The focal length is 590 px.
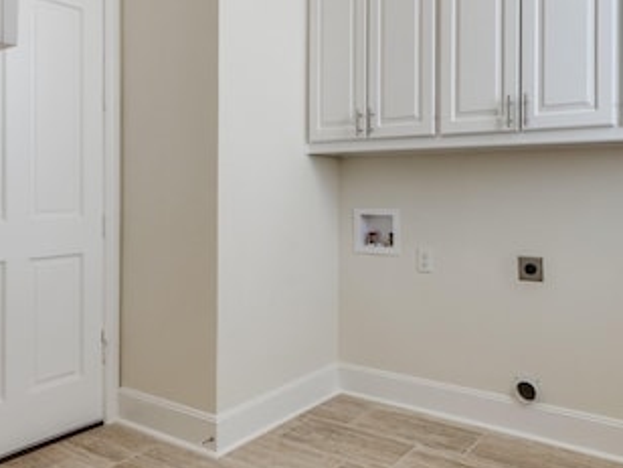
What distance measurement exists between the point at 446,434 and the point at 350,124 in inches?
57.8

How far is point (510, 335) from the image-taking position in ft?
8.56

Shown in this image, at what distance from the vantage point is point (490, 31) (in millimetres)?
2282

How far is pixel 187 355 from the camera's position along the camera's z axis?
2.61m

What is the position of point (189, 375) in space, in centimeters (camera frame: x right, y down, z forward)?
(-52, 61, 261)

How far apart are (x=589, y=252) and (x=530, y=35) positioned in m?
0.92

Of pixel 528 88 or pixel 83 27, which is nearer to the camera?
pixel 528 88

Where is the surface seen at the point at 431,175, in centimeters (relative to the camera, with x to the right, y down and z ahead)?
(59, -29, 280)

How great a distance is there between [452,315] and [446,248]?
32 centimetres

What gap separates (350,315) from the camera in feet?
10.2

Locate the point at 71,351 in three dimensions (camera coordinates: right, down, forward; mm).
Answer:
(-1067, 519, 2735)

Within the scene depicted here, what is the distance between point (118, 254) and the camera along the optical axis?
2.86 m

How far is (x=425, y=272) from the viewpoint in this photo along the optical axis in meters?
2.85

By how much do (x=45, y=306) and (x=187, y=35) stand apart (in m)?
1.33

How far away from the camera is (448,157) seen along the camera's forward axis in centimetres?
272

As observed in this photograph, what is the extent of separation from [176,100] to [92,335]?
1153 millimetres

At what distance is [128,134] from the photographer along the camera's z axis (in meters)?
2.80

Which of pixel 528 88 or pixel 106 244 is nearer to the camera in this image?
pixel 528 88

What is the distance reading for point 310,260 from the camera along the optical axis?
297 centimetres

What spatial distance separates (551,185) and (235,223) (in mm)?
1370
